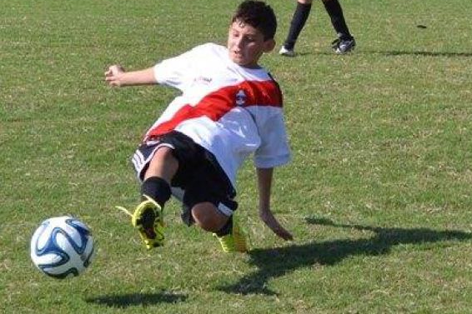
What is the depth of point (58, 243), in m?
9.117
